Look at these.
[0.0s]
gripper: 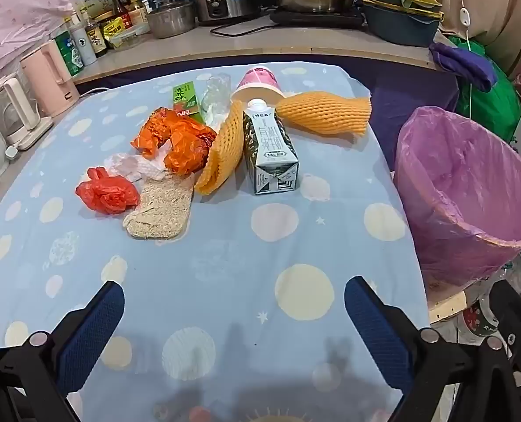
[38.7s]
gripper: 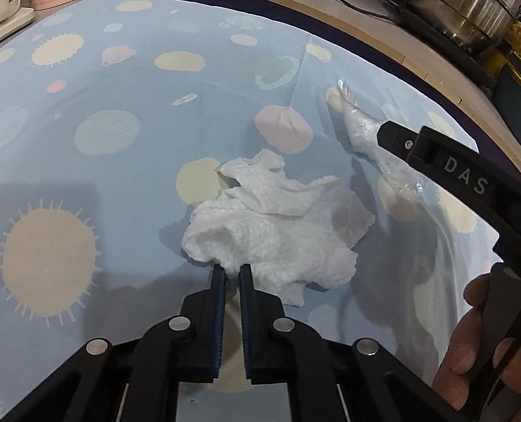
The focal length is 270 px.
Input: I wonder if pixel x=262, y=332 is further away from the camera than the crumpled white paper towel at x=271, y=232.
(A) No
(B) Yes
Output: (A) No
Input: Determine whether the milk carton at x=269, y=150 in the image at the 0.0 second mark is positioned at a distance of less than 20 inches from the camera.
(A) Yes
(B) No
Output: (A) Yes
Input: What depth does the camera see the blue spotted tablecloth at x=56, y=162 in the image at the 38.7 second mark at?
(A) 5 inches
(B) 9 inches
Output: (A) 5 inches
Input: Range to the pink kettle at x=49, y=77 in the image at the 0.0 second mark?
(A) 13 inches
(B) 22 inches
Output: (B) 22 inches
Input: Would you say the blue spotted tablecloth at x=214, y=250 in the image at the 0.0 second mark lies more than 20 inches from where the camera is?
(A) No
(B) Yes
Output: (A) No
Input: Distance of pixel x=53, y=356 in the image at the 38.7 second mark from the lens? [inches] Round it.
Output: 4 inches
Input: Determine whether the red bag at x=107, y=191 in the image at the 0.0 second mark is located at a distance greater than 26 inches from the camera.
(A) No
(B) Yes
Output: (A) No
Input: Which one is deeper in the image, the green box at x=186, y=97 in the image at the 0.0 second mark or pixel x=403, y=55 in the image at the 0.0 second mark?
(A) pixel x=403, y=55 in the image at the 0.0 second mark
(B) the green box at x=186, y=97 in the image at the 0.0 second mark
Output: (A) pixel x=403, y=55 in the image at the 0.0 second mark
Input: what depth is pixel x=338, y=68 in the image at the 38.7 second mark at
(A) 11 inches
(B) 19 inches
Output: (A) 11 inches
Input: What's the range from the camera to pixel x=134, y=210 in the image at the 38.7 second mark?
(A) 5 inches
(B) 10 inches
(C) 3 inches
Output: (A) 5 inches
